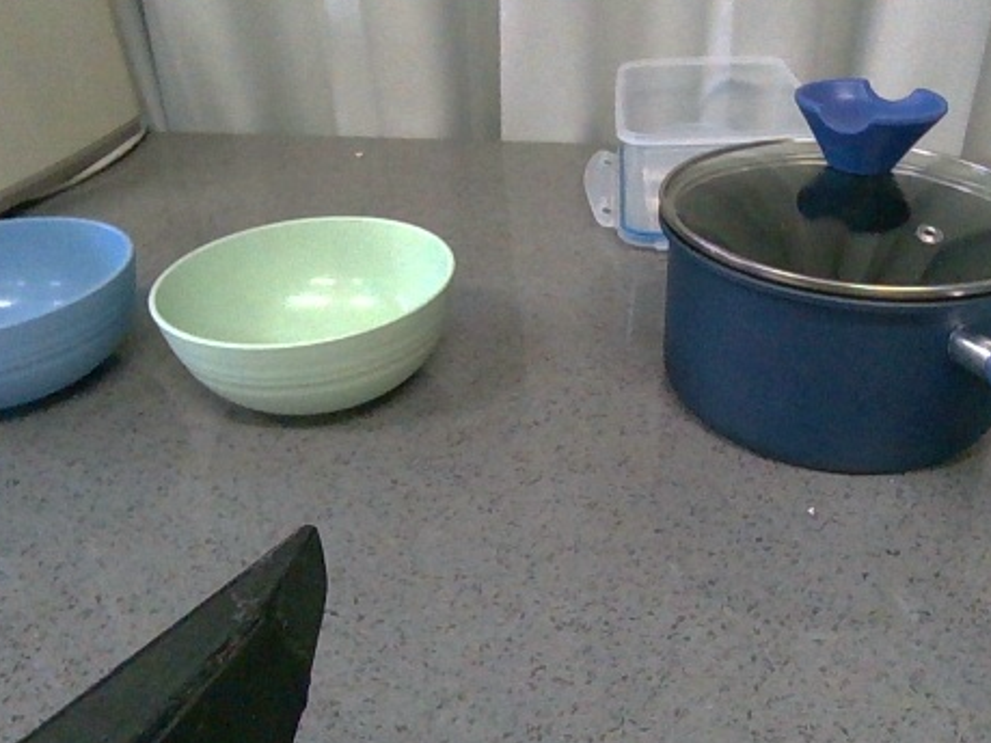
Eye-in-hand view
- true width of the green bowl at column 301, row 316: 12 cm
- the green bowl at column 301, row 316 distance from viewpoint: 43 cm
